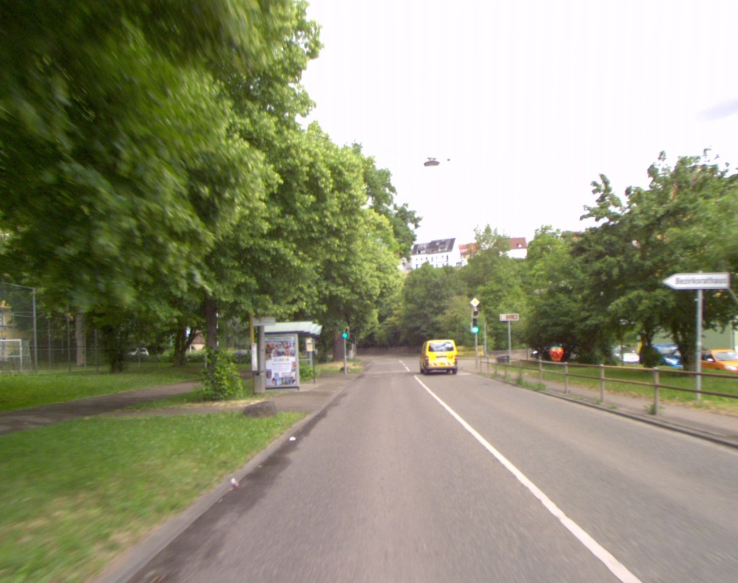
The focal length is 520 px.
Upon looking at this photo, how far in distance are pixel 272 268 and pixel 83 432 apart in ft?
25.2

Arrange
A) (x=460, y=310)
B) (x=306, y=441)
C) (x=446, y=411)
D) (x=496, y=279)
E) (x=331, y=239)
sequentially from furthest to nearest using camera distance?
1. (x=496, y=279)
2. (x=460, y=310)
3. (x=331, y=239)
4. (x=446, y=411)
5. (x=306, y=441)

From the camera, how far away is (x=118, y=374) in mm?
25893

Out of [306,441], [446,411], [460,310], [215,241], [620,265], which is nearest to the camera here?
[215,241]

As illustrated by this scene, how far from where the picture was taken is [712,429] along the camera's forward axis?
8313 millimetres

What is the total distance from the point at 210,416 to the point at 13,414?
579 cm

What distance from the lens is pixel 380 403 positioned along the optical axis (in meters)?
15.7

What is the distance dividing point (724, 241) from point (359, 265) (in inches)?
642

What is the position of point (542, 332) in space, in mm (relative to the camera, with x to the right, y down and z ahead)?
(9683, 2329, 28216)

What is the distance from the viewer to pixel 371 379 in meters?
28.0

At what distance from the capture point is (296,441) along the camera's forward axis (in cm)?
957

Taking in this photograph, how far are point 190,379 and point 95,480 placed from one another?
74.0 ft

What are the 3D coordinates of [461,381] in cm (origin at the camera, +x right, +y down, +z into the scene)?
(403, 390, 2184)

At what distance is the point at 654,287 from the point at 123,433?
16.5m

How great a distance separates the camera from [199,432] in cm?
966

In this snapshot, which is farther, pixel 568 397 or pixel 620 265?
pixel 620 265

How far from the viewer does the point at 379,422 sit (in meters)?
10.8

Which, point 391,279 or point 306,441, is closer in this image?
point 306,441

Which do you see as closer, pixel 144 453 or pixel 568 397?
pixel 144 453

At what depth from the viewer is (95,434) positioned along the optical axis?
1025 centimetres

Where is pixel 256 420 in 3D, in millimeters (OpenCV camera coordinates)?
(-2343, 2716, 10670)

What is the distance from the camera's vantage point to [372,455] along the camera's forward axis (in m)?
8.02

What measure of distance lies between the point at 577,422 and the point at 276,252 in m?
8.57
